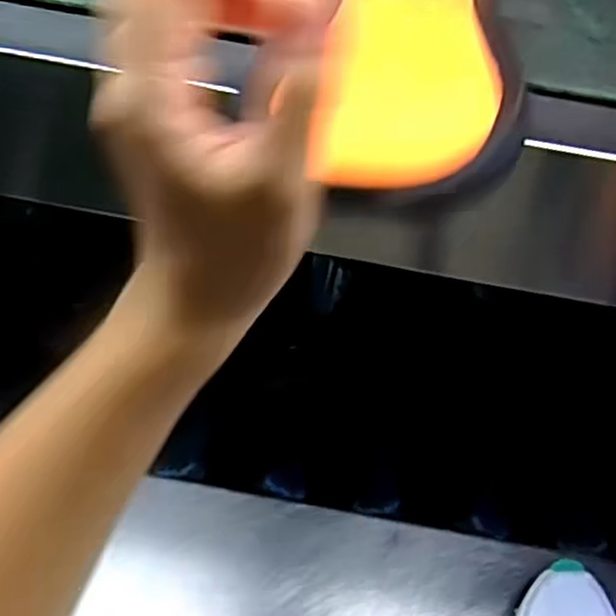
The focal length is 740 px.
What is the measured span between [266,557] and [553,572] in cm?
22.7

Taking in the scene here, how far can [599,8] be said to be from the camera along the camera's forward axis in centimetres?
41.5

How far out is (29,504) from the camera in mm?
227

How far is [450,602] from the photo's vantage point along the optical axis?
610mm

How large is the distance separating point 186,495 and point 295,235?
1.564 ft

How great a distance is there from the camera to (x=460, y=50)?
31.7cm

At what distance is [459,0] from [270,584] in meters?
0.466

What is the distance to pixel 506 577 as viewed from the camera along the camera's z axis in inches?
24.75

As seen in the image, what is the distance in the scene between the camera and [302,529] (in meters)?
0.636

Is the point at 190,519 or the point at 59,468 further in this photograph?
the point at 190,519

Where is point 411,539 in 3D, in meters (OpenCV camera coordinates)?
(0.088, 0.188, 0.636)

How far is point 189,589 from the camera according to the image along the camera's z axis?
1.999 feet

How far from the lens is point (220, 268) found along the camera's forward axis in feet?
0.702

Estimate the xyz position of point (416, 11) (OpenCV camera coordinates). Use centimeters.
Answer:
(5.3, -14.3, 33.6)

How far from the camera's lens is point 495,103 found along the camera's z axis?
0.289 meters

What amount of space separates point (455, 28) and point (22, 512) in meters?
0.263

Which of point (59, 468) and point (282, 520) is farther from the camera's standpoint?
point (282, 520)

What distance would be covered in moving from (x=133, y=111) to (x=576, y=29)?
0.303m

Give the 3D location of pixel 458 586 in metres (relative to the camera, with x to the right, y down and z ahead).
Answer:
(0.123, 0.220, 0.619)

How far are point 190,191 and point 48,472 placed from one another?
95mm
